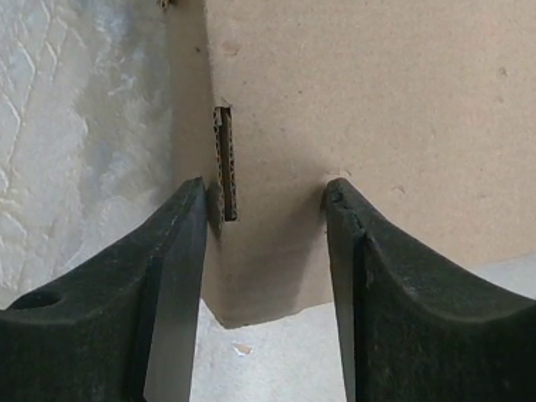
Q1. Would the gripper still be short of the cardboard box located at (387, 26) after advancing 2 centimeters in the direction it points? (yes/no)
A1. Yes.

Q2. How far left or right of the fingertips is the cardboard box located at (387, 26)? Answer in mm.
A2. 33 millimeters to the right.

